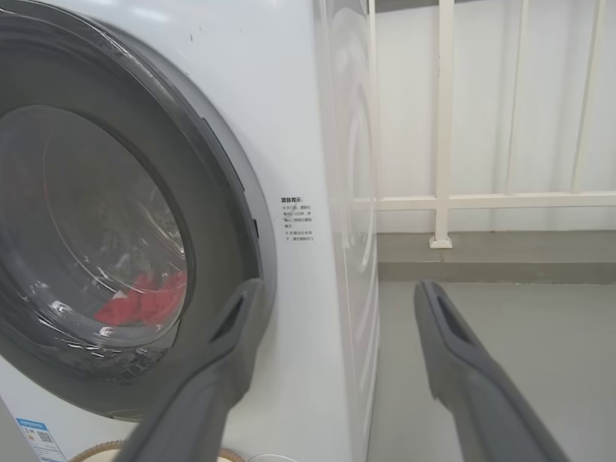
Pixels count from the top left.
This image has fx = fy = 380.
Please estimate how far pixel column 367, row 269 lies from the white railing at column 443, row 108. Report lengths in m.
0.81 metres.
Please estimate how far pixel column 403, row 74 lies from pixel column 567, row 318. Report lengths in m.
0.94 metres.
Please estimate how far pixel column 535, row 229 lies from pixel column 581, row 212. Report lengths in m.
0.16 metres.
Please estimate how far pixel column 604, row 391 lies from pixel column 388, row 179. Report lengths in m.
0.96 metres.
How far from the camera would you say pixel column 581, row 212 is, in m?
1.33 metres.
